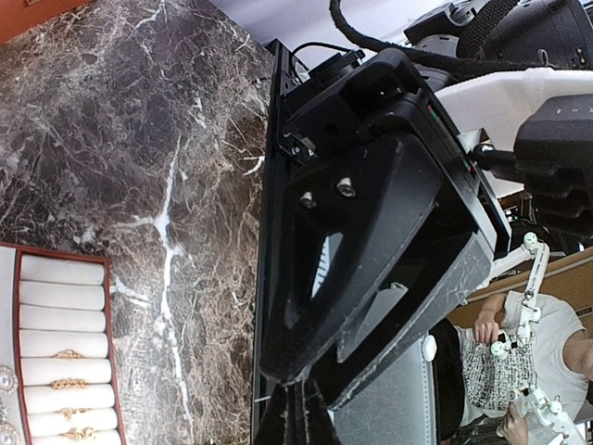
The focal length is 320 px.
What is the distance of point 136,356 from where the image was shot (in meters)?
0.195

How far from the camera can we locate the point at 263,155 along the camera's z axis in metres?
0.400

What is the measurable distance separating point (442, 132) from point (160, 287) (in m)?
0.219

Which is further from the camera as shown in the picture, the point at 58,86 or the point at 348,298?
the point at 58,86

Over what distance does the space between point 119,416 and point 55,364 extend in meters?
0.050

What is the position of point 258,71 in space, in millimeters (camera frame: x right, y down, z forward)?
(-48, -243, 470)

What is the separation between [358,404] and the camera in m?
0.372

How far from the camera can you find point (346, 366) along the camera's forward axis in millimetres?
97

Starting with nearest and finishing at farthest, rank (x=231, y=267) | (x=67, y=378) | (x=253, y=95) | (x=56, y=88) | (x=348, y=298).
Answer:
(x=348, y=298), (x=67, y=378), (x=56, y=88), (x=231, y=267), (x=253, y=95)

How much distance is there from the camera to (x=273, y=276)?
1.102ft

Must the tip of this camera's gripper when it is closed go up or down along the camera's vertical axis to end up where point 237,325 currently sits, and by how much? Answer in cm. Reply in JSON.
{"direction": "down", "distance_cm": 3.8}

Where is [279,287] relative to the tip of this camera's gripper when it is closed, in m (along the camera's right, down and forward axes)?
(-0.006, -0.032, 0.014)

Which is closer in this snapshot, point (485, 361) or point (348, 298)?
point (348, 298)

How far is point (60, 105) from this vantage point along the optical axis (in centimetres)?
20.2

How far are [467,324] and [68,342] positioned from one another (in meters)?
1.202

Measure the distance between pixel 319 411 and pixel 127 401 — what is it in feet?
0.571

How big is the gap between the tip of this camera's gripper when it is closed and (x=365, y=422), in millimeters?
368

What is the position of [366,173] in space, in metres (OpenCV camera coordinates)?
(0.023, -0.015, 0.091)

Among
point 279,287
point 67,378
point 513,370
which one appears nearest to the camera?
point 279,287

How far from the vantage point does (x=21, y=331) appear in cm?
12.5

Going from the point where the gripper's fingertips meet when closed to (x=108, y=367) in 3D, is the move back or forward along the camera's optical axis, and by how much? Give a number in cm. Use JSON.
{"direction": "forward", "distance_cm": 6.5}

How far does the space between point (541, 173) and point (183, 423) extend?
0.844 feet

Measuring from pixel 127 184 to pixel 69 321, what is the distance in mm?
123

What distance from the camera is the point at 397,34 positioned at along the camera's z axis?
541mm

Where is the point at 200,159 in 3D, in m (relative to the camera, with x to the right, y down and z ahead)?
(-0.090, -0.065, 0.311)

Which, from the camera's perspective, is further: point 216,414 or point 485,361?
point 485,361

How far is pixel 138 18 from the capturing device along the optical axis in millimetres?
298
